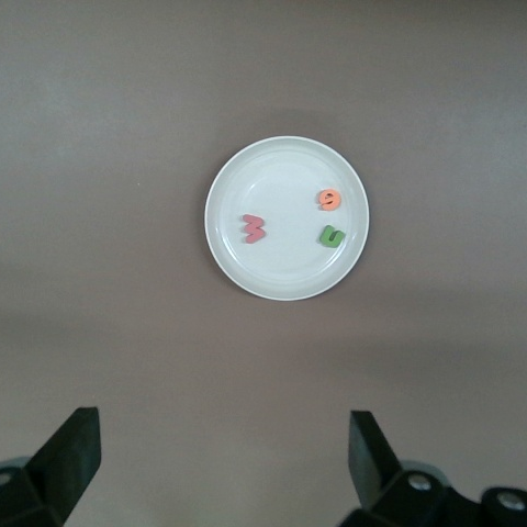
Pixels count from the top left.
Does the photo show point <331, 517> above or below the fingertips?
below
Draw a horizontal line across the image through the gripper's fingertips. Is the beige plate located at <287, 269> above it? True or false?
true
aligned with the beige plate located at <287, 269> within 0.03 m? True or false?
false
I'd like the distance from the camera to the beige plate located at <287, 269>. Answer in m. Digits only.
0.543
